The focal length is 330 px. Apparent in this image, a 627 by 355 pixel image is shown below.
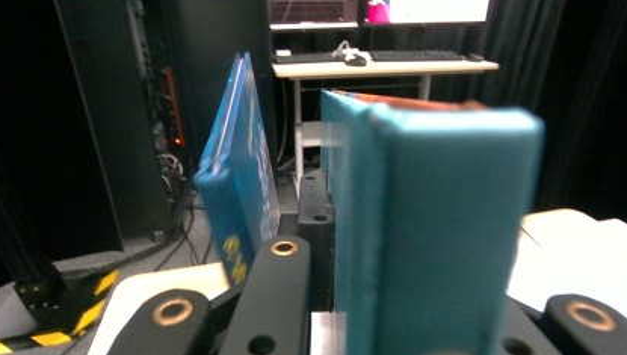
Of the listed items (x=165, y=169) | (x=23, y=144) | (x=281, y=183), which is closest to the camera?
(x=23, y=144)

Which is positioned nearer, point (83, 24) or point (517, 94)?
point (83, 24)

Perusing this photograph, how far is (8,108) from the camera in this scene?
0.982 metres

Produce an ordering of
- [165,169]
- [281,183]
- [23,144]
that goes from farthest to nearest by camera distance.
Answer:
[281,183], [165,169], [23,144]

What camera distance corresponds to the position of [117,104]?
123.3cm

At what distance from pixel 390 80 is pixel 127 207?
1496 mm

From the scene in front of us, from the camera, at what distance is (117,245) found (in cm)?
129.5

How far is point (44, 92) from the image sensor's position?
99.3 cm

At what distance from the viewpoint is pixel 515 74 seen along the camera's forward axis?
226.3 centimetres

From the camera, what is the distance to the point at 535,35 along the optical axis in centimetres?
210.2

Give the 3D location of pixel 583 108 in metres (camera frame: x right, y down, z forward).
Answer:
(1.036, -0.266, 1.252)

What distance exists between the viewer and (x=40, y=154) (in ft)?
3.487

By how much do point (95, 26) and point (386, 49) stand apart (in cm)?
138.7

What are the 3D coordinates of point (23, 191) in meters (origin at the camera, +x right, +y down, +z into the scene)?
(-0.980, 0.046, 1.094)

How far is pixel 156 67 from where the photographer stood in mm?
1685

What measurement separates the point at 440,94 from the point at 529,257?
6.209 feet

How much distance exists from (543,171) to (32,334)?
2.064 m

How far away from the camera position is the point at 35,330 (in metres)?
1.098

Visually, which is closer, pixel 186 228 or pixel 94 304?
pixel 94 304

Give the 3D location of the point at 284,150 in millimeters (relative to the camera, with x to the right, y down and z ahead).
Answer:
(-175, -165, 2000)

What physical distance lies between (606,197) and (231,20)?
5.792 feet

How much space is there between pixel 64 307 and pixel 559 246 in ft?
4.894

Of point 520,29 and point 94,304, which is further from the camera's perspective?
point 520,29
